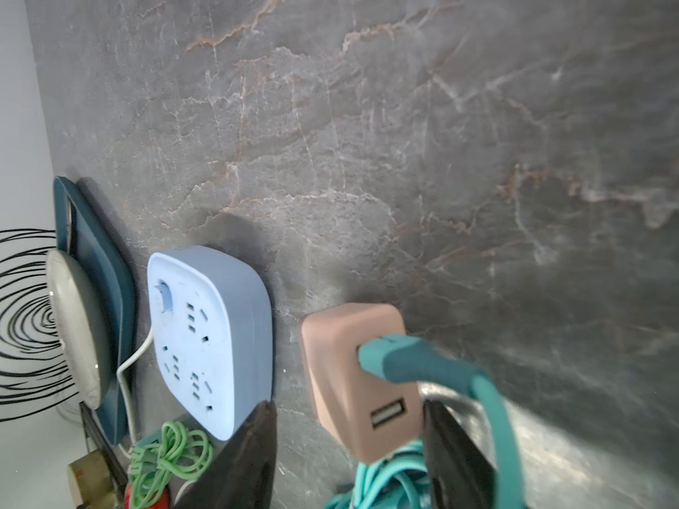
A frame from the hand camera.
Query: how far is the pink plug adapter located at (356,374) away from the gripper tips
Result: approx. 14 mm
